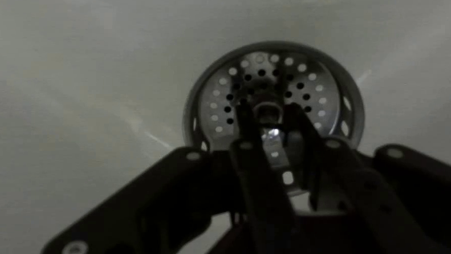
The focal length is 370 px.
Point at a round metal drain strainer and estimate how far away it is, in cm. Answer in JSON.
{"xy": [272, 74], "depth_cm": 18.0}
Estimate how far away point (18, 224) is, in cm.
29.6
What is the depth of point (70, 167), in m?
0.27
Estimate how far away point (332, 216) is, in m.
0.10
